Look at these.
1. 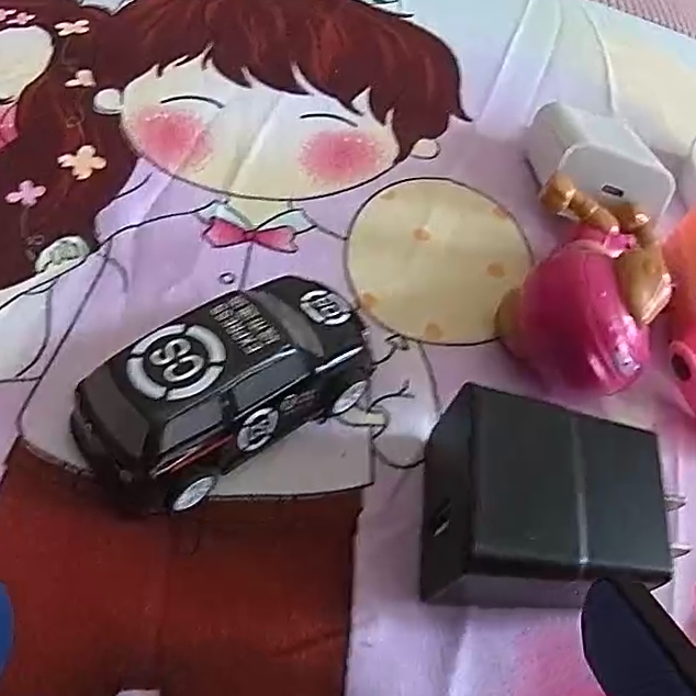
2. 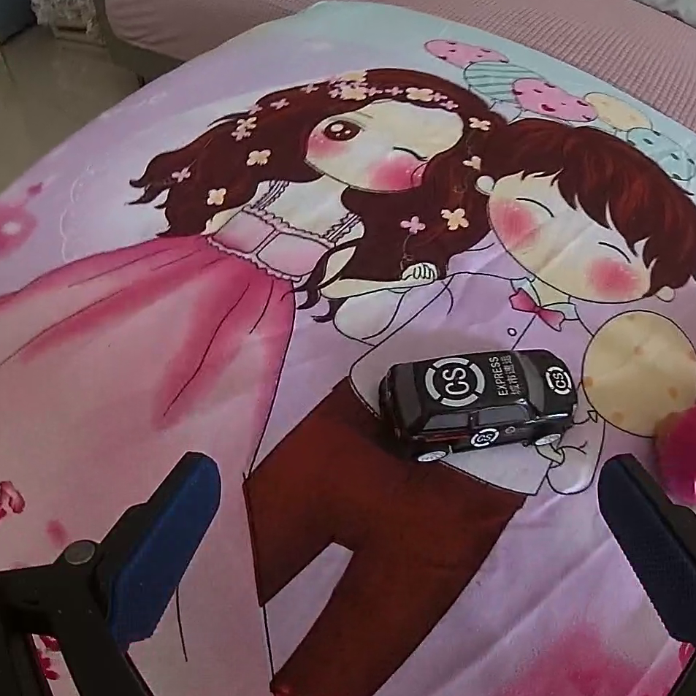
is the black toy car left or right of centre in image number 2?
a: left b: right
b: right
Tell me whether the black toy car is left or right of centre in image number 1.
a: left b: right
a: left
